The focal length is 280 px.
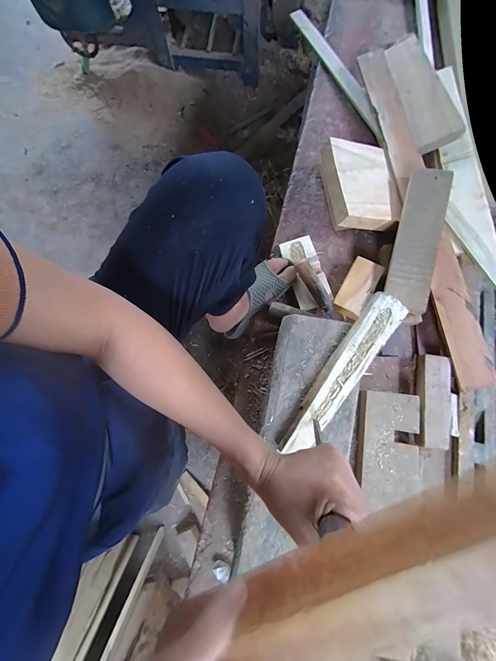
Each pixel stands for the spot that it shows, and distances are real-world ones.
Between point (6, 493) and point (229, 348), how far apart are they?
3.640 ft

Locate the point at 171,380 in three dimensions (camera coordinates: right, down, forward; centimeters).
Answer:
(-7.2, 4.7, 26.3)

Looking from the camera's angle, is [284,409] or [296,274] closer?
[284,409]

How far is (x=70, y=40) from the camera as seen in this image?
4.527 ft

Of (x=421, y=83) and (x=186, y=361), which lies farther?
(x=421, y=83)

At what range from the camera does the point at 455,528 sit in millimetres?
142

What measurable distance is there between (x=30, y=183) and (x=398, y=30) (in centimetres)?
167.5

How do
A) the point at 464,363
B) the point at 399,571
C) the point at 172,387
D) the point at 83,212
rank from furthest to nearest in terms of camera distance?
1. the point at 83,212
2. the point at 464,363
3. the point at 172,387
4. the point at 399,571

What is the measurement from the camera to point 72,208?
144.6cm

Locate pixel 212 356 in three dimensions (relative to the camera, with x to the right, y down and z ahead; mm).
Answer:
(-158, 116, 1252)

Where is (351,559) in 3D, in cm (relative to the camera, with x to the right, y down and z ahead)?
(6.1, 13.5, 16.5)

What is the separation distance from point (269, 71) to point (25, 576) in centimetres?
209.7

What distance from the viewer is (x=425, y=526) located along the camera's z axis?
152 millimetres

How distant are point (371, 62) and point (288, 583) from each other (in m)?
1.064

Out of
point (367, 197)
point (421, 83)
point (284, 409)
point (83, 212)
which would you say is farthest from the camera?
point (83, 212)

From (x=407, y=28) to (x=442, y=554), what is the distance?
1.236m

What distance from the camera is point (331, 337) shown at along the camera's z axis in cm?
48.5

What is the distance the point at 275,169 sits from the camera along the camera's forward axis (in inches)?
54.69

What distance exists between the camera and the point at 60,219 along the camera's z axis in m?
1.401

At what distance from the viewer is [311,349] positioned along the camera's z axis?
485 mm

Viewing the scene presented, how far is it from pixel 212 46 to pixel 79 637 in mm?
2500

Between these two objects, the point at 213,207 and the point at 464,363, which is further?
the point at 464,363

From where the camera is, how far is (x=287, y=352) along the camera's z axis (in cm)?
48.6
